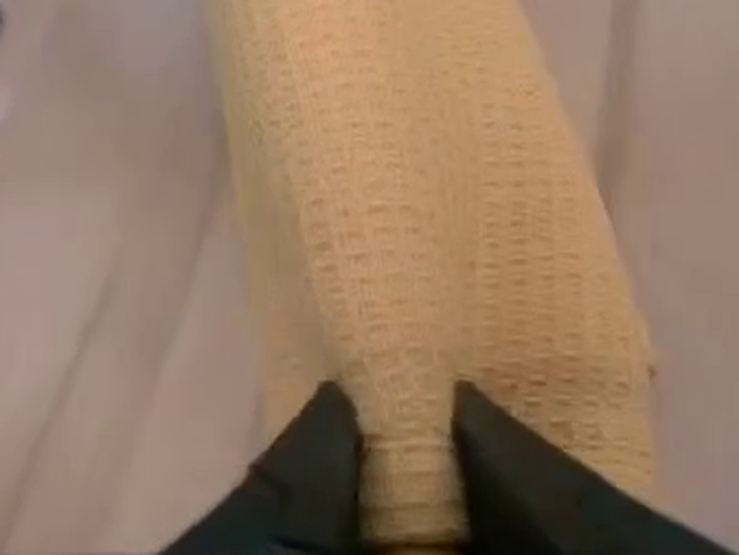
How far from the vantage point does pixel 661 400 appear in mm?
125

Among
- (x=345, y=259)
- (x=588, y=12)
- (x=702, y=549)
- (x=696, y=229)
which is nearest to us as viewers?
(x=702, y=549)

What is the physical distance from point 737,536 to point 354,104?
92 millimetres

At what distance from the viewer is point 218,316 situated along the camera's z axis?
161 mm

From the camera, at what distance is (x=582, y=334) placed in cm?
11.0

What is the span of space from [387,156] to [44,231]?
0.390 ft

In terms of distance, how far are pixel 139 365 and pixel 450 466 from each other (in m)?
0.095

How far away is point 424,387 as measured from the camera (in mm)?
95

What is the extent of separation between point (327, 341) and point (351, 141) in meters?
0.033

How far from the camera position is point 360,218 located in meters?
0.108

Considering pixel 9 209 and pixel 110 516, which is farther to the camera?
pixel 9 209

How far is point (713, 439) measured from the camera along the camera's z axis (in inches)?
4.70

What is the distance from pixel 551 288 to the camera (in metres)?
0.112

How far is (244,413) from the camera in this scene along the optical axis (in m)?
0.147

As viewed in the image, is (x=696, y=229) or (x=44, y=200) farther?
(x=44, y=200)

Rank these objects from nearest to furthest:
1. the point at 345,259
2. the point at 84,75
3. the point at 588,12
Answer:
the point at 345,259, the point at 588,12, the point at 84,75

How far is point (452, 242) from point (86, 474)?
98 mm

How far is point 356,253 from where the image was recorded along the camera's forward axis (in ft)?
0.345

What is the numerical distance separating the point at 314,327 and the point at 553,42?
0.102m

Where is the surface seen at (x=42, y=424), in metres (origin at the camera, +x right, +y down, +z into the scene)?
(-0.076, 0.034, 0.161)

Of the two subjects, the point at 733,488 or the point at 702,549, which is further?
the point at 733,488

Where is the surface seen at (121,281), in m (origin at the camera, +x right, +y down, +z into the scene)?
(-0.062, 0.001, 0.173)

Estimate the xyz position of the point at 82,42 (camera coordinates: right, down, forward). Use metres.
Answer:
(-0.092, -0.075, 0.224)
